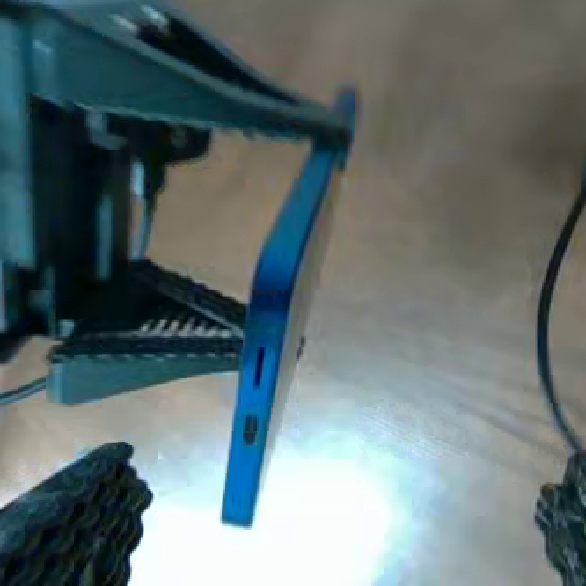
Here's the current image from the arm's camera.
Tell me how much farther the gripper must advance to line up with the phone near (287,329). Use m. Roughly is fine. 0.03 meters
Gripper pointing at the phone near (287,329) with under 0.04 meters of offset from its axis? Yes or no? yes
